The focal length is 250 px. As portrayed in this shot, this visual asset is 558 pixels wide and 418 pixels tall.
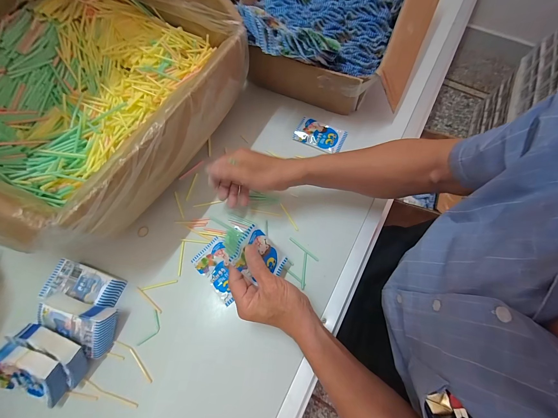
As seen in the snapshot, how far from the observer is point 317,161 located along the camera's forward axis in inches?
14.53

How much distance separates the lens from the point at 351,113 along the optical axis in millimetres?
564

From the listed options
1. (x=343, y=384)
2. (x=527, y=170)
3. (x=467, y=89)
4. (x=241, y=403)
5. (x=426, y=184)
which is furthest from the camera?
(x=467, y=89)

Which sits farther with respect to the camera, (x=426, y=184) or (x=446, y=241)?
(x=426, y=184)

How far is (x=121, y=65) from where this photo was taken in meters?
0.43

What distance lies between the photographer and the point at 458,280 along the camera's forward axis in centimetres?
24.8

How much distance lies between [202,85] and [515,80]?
4.949ft

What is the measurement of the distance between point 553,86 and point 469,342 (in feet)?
3.90

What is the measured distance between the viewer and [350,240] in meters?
0.45

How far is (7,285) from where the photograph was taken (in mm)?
444

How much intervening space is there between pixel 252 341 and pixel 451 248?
0.39 m

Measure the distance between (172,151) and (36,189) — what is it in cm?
19.5

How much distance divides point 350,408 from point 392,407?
2.06 inches

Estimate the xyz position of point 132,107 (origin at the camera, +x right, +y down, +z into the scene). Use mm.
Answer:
(-238, -166, 399)

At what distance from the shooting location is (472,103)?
153.9cm

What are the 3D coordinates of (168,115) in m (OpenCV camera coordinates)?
(-0.146, -0.124, 0.323)

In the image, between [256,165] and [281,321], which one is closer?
[281,321]

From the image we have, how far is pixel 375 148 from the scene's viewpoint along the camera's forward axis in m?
0.38

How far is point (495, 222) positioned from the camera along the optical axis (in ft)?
0.81

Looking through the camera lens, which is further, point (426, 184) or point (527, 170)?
point (426, 184)

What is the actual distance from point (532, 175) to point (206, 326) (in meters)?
0.52

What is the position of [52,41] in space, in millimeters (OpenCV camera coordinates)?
(-366, -272, 397)

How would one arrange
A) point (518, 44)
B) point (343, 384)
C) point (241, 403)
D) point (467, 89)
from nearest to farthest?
1. point (343, 384)
2. point (241, 403)
3. point (467, 89)
4. point (518, 44)
